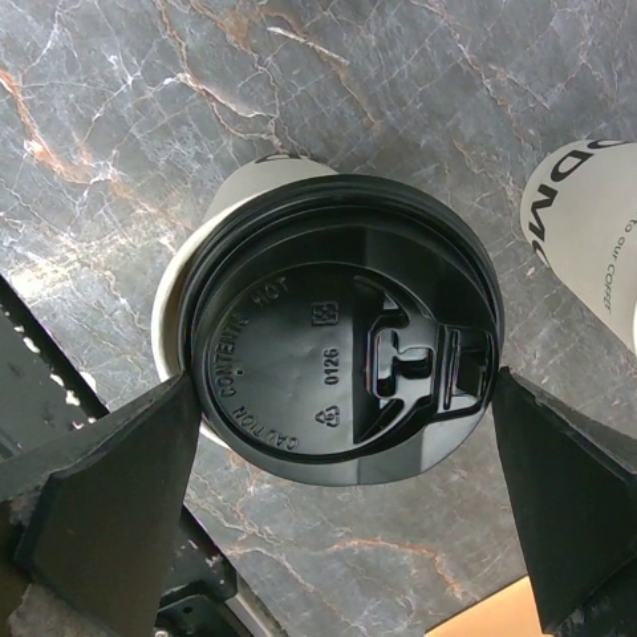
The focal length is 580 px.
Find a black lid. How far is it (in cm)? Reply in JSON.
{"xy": [340, 341], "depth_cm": 14.6}
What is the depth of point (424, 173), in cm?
26.4
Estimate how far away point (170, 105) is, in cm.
22.9
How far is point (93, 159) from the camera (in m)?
0.232
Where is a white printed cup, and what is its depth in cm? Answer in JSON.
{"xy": [278, 169], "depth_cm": 21.3}
